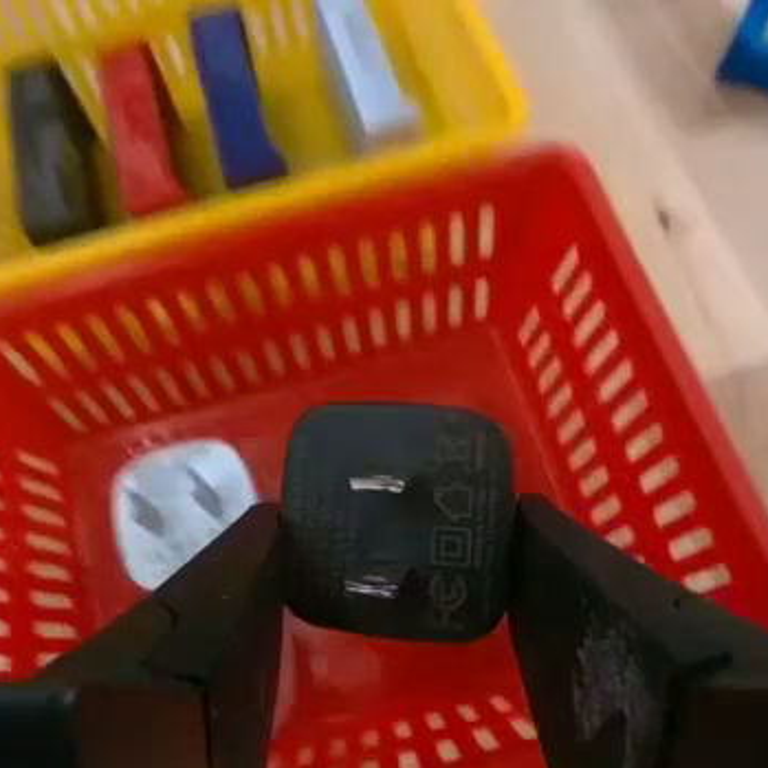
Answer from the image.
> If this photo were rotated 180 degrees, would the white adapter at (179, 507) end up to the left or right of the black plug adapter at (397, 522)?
right
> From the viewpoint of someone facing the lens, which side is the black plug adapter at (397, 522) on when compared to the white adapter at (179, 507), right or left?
left
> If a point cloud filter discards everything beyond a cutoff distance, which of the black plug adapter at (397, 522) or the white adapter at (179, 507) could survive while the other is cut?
the black plug adapter
